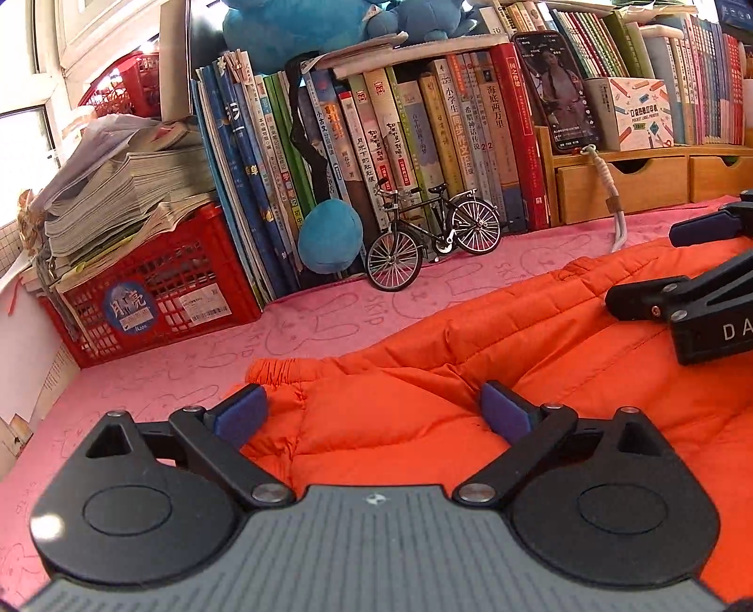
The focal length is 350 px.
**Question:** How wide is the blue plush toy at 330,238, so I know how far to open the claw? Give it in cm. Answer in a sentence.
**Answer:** The width across the blue plush toy at 330,238 works out to 6.5 cm.

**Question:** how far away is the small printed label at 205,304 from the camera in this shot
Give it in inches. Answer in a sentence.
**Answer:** The distance between the lens and the small printed label at 205,304 is 15.1 in.

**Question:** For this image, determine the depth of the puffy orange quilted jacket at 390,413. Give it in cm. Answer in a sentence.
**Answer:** The puffy orange quilted jacket at 390,413 appears at a camera distance of 12.7 cm.

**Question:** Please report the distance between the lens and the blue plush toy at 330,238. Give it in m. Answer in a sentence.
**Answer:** Along the camera's viewing axis, the blue plush toy at 330,238 is 0.343 m out.

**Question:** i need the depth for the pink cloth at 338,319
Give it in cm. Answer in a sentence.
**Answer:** From the viewpoint of this photo, the pink cloth at 338,319 is 34.0 cm away.

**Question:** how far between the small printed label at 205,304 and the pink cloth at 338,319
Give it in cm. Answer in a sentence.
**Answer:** Going straight from the small printed label at 205,304 to the pink cloth at 338,319 covers 17.3 cm.

